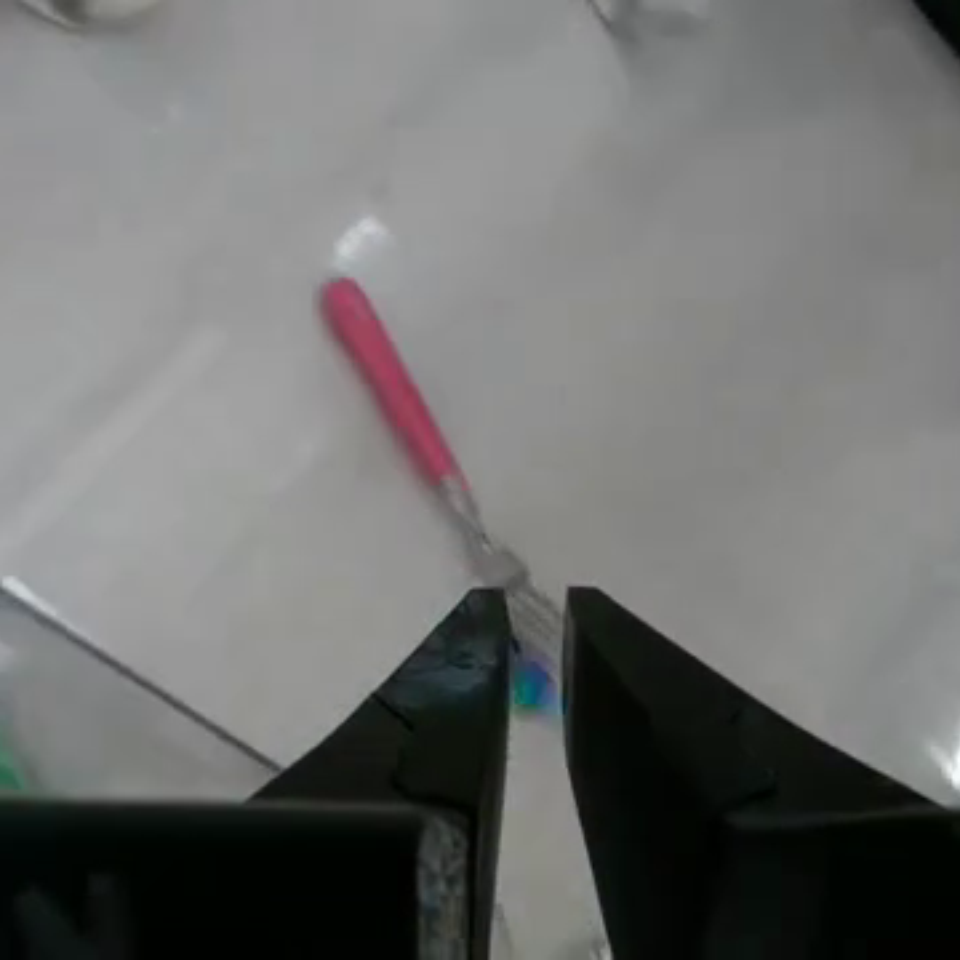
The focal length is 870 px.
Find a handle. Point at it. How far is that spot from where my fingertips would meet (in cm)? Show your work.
Where the fingertips would meet: pixel (527, 639), depth ≈ 11.0 cm
Handle: pixel (348, 310), depth ≈ 36.2 cm
Forward = object depth - fingertip depth = 36.2 - 11.0 = 25.2 cm
Right of the fingertips ≈ -5.2 cm
Down from the fingertips ≈ -9.4 cm
Straight-line distance = sqrt(forward^2 + right^2 + down^2) = sqrt(25.2^2 + (-5.2)^2 + (-9.4)^2) = 27.4 cm
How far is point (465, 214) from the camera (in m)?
0.406
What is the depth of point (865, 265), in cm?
51.9
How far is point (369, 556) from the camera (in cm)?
35.2
